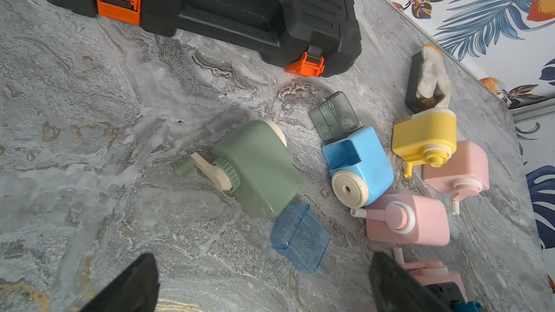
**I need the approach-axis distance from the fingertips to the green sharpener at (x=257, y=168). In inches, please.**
5.0 inches.

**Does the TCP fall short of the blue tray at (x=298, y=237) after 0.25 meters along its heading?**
No.

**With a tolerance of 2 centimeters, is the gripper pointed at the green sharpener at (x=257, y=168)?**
No.

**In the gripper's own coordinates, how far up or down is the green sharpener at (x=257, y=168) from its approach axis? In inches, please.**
Down by 1.8 inches.

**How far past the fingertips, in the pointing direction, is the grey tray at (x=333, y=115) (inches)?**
11.0 inches.

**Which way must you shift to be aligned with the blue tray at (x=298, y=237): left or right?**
Right.

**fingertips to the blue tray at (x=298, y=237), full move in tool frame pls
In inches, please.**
Right by 1.4 inches, down by 4.9 inches and forward by 4.8 inches.

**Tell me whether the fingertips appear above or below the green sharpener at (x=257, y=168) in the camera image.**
Below.

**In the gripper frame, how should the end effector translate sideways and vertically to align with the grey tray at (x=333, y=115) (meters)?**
Right by 0.104 meters and down by 0.062 meters.

